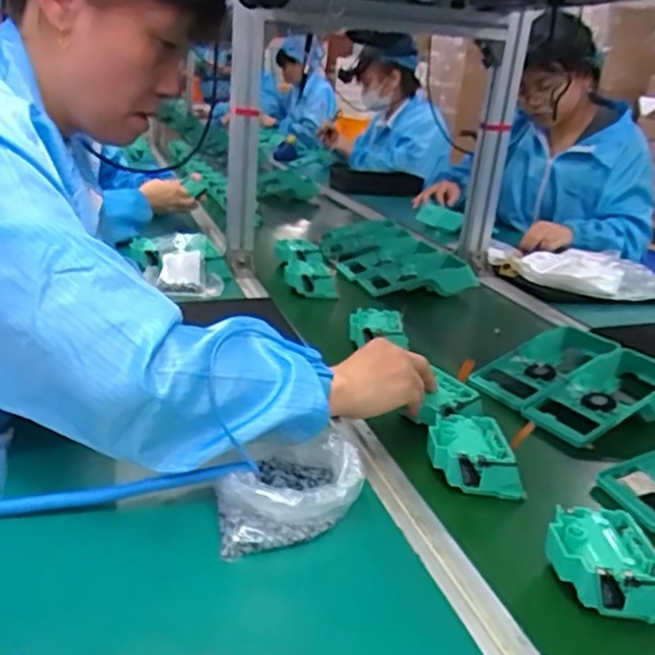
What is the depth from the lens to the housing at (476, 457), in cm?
60.3
